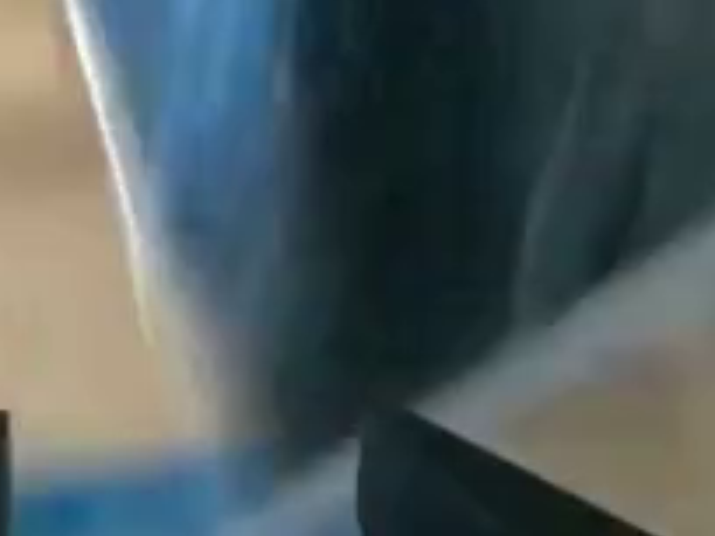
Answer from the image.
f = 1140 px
Estimate the camera's range to the dark jewel case near x=566, y=40. I need it in mm. Tell me briefly. Answer: About 229 mm.
What depth does the camera see the point at x=201, y=232 at (mm)? Tell me briefly. Answer: 285 mm from the camera.
How much distance lies between the dark jewel case near x=566, y=40 and the point at x=348, y=324, point to point (mm)? Tell me briefly. Answer: Around 79 mm.
Which is the more distant of the point at x=15, y=47 and the point at x=509, y=369? Answer in a sentence. Answer: The point at x=15, y=47 is further away.
Along the viewing direction, how far away is the point at x=348, y=324 (mm)? Tell me briefly. Answer: About 266 mm from the camera.
is the point at x=229, y=166 nearer to camera compared to the point at x=643, y=180
Write 1 for yes and 0 for no. Answer: 0
Estimate depth: the point at x=331, y=299. I need it in mm. Tell me briefly. Answer: About 268 mm from the camera.
